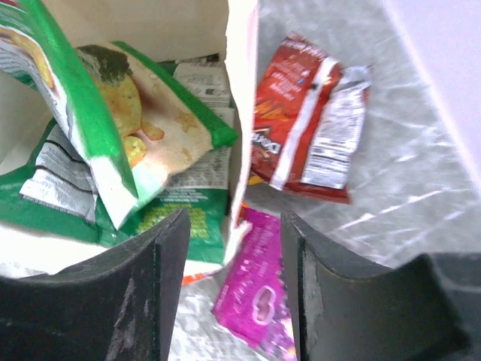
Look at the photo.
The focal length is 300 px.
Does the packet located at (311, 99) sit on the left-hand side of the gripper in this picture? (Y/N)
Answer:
N
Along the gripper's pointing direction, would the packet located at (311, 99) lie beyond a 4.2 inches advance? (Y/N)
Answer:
Y
